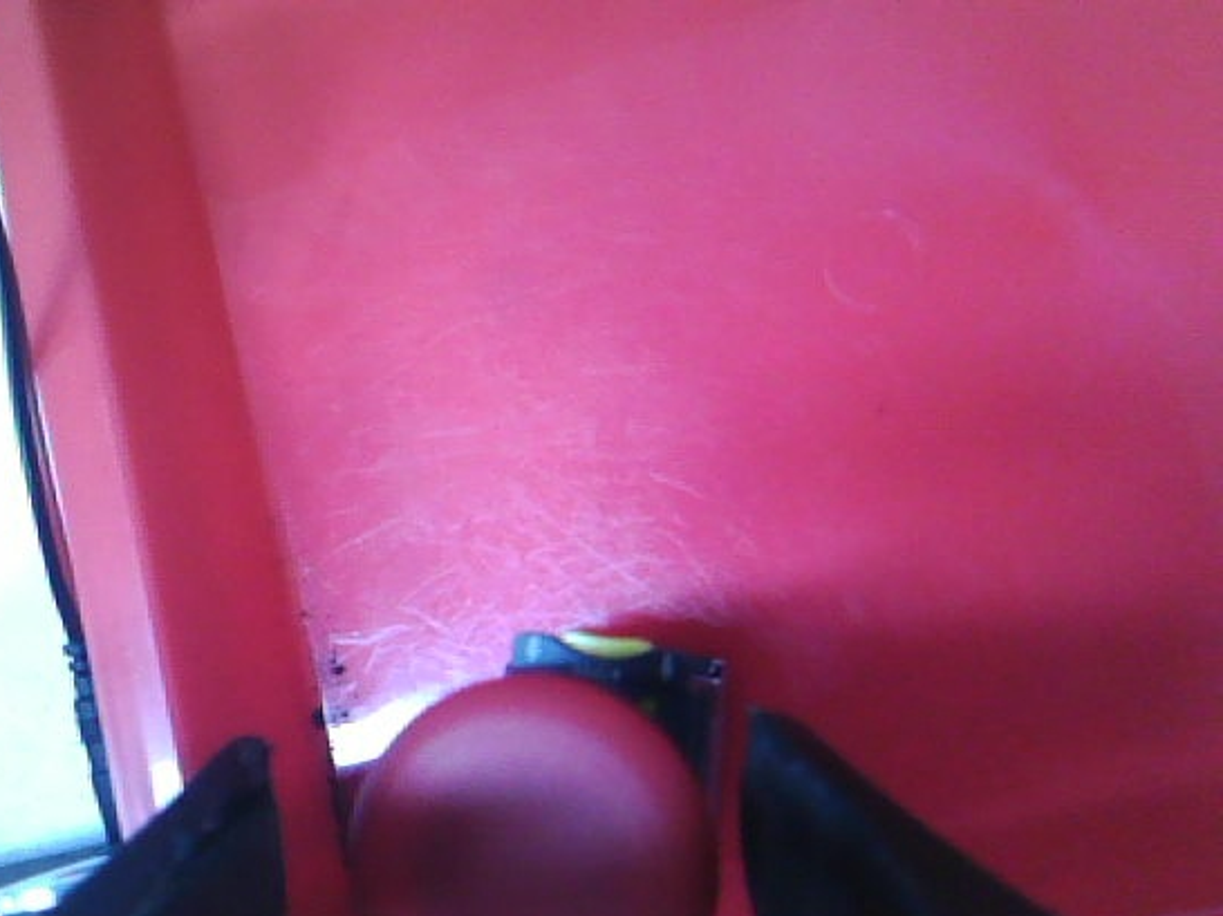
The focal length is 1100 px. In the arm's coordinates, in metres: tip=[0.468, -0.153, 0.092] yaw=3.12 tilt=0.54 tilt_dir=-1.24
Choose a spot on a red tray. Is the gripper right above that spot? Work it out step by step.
Red tray: at (778, 337)
Going straight down, the gripper lands at: (527, 814)
Gap right in the picture ≈ 0.030 m
Gap up in the picture ≈ 0.071 m
Picture right, in the arm's axes = (cos(yaw), sin(yaw)) = (cos(3.12), sin(3.12)) = (-1.000, 0.022)
Picture up, in the arm's axes = (-sin(yaw), cos(yaw)) = (-0.022, -1.000)
Move = gap right * picture right + gap up * picture up = 0.030 * (-1.000, 0.022) + 0.071 * (-0.022, -1.000) = (-0.032, -0.070) m
Target = tip + move = (0.468, -0.153) + (-0.032, -0.070) = (0.436, -0.223) m
Distance to move = sqrt((-0.032)^2 + (-0.070)^2) = 0.077 m
Lined up (within 0.02 m)? 0.077 >= 0.02, so no
